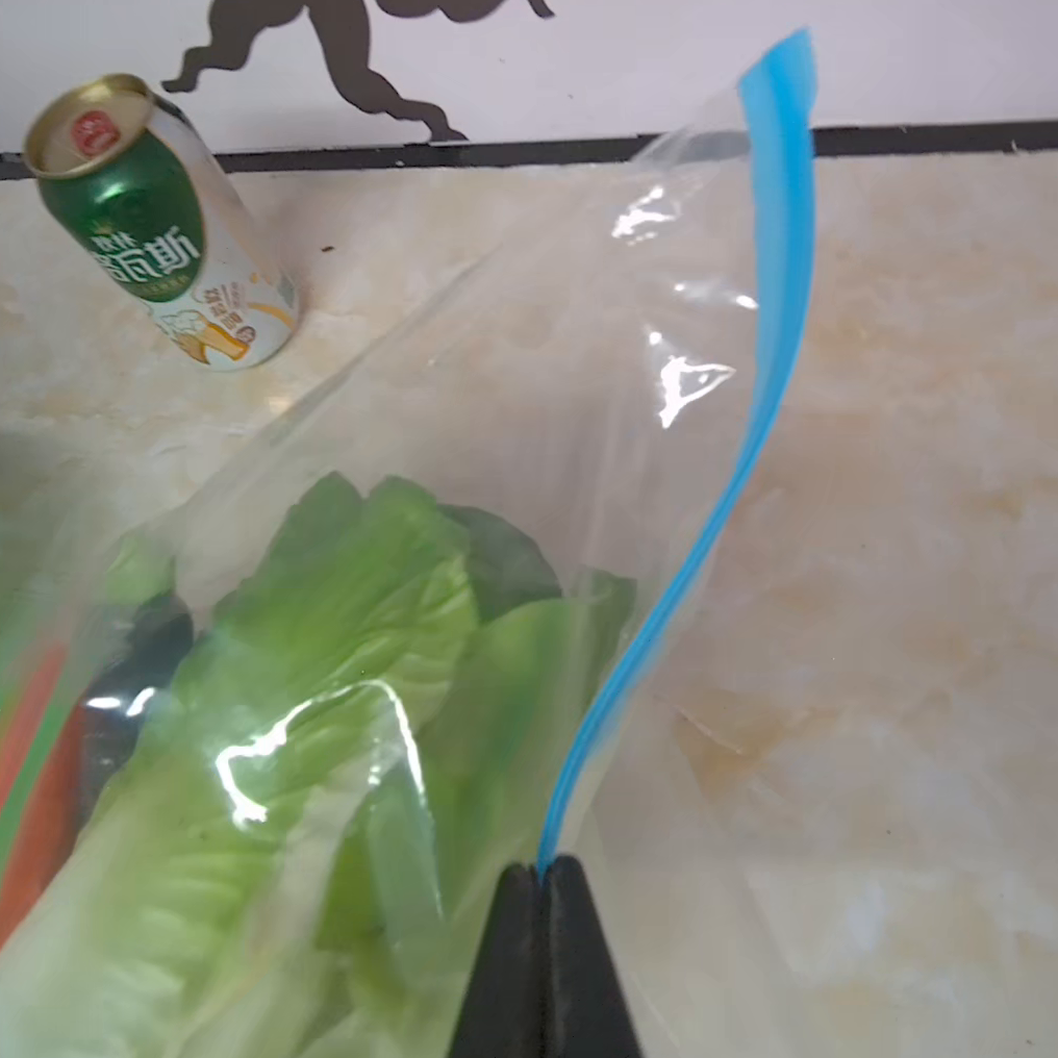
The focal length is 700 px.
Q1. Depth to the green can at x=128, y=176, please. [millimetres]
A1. About 266 mm from the camera.

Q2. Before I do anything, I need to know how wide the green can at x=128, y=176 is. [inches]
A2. The green can at x=128, y=176: about 2.4 in.

